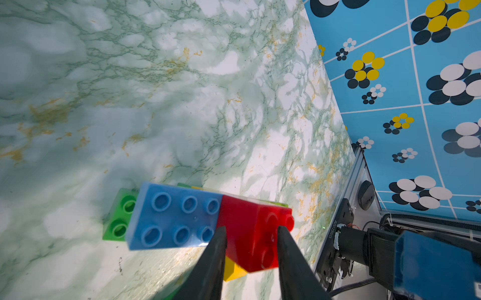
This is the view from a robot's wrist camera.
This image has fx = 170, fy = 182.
To reach the red brick at x=249, y=233 starting at the green brick at x=119, y=215, which would be the wrong way to move in the image, left or right?
Answer: left
Suppose the robot is aiming for the green brick at x=119, y=215 but is positioned above the red brick at x=249, y=233 by mistake. To fix this, should it move right or left?
Answer: left
